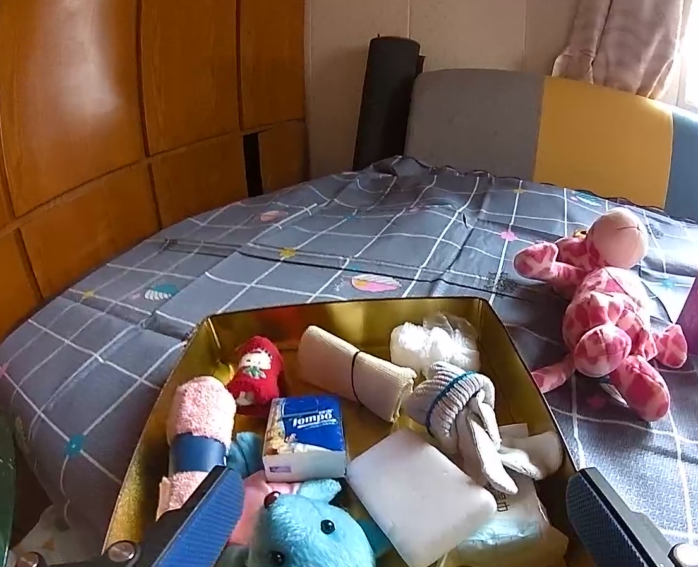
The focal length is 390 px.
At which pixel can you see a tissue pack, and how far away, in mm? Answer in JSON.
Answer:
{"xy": [307, 435], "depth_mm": 232}

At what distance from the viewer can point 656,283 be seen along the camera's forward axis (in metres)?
0.501

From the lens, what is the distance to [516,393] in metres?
0.265

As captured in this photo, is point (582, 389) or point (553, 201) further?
point (553, 201)

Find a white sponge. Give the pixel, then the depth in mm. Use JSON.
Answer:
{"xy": [421, 499], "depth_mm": 182}

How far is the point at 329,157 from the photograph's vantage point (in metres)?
1.500

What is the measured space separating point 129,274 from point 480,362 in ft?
2.006

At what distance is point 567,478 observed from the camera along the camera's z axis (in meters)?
0.178

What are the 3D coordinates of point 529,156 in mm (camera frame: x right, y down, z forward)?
(463, -359, 927)

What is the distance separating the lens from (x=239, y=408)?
0.926ft

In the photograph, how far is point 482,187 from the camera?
0.841 meters

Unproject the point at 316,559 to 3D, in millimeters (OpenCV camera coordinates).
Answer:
(-19, 124, 145)

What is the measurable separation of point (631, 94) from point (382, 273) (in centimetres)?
94.7

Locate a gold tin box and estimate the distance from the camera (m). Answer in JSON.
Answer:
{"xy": [345, 312], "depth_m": 0.367}

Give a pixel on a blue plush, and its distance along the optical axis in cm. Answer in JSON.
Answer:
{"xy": [307, 559], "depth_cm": 14.4}

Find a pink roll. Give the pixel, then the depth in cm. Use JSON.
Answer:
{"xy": [199, 420], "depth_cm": 23.1}

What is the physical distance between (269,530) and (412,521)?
0.244ft

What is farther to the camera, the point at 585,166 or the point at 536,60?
the point at 536,60

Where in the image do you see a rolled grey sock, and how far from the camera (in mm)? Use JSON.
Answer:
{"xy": [458, 404], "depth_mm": 228}

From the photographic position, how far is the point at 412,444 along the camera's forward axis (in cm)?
22.8

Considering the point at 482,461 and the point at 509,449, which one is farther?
the point at 509,449

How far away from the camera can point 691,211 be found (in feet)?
2.372

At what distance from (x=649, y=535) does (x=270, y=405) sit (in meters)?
0.264
